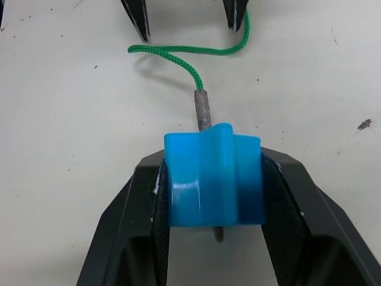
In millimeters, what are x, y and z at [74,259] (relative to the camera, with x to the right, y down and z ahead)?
(-41, 41, 92)

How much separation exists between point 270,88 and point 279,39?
28 millimetres

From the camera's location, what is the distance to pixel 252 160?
3.26 inches

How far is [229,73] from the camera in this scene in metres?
0.116

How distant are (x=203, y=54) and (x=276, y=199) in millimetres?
76

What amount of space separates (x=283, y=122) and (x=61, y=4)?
130mm

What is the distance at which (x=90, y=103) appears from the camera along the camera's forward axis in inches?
4.50

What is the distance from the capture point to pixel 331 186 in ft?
0.326

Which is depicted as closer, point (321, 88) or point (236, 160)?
point (236, 160)

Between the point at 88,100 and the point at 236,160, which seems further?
the point at 88,100

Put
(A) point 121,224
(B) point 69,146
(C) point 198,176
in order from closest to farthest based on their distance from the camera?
1. (A) point 121,224
2. (C) point 198,176
3. (B) point 69,146

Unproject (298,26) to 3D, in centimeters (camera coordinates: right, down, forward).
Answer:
(5.3, -5.7, 12.5)

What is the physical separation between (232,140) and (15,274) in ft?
0.294

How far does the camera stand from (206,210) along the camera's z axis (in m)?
0.078

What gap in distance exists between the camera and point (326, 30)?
12.5 centimetres

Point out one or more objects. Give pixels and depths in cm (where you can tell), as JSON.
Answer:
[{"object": "blue block", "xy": [213, 177], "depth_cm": 7.9}, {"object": "lace", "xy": [182, 63]}]

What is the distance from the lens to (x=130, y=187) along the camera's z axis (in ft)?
0.231

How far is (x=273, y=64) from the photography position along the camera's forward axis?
11.8cm
